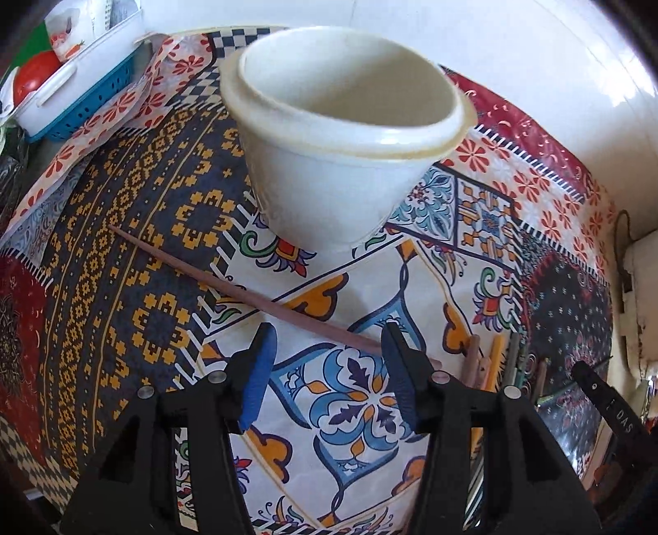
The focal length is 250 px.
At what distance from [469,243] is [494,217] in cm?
4.3

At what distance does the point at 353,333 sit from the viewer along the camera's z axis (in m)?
0.131

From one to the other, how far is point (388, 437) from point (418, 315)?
0.243ft

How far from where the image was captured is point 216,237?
137 mm

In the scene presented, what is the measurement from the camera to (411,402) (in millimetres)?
67

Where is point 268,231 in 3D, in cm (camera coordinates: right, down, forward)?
(-3.5, -2.0, 14.3)

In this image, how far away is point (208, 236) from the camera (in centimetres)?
13.6

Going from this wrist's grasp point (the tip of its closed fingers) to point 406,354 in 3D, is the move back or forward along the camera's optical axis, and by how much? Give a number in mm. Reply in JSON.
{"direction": "back", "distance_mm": 44}

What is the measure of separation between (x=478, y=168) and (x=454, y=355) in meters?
0.160

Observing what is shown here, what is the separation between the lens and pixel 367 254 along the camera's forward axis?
0.478 ft

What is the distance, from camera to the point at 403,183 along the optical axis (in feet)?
0.274

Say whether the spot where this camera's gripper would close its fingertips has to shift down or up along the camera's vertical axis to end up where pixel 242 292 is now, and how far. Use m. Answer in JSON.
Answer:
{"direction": "up", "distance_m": 0.020}

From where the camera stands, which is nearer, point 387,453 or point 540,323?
point 387,453

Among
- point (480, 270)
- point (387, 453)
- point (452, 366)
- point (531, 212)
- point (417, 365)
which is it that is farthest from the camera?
point (531, 212)

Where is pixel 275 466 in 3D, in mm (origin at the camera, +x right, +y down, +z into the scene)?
(-30, 109, 103)

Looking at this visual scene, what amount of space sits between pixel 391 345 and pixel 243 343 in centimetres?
7.4

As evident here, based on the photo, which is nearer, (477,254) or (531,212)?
(477,254)

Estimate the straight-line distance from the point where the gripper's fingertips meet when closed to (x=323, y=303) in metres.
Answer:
0.015

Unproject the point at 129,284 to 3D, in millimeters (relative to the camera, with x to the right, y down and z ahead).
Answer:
(-124, 12, 121)

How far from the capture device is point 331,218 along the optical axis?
0.101 metres

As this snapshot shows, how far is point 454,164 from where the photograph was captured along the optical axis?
0.594ft

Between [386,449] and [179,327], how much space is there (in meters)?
0.135

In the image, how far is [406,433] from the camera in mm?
118

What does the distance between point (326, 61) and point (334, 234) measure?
8.4 centimetres

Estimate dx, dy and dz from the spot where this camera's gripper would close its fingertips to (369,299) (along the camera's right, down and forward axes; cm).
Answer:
(2.2, -1.6, 0.7)

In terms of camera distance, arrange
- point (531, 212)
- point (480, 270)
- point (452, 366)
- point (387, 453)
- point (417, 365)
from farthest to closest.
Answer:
point (531, 212) → point (480, 270) → point (452, 366) → point (387, 453) → point (417, 365)
